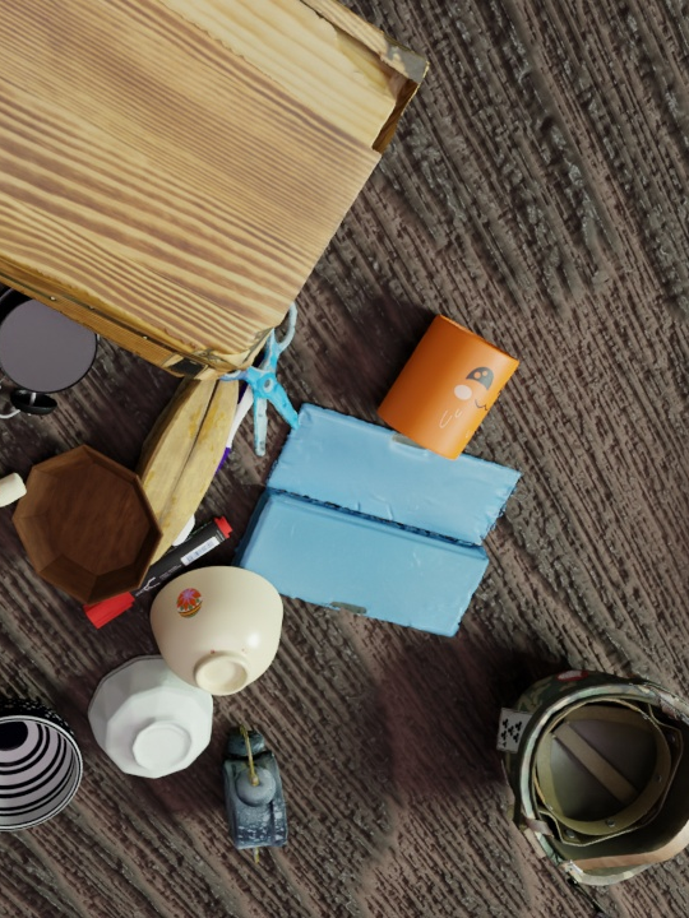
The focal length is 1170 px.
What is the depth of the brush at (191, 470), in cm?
96.9
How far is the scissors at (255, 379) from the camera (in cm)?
93.9
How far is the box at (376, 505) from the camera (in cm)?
104.2
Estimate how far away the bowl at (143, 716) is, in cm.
105.9
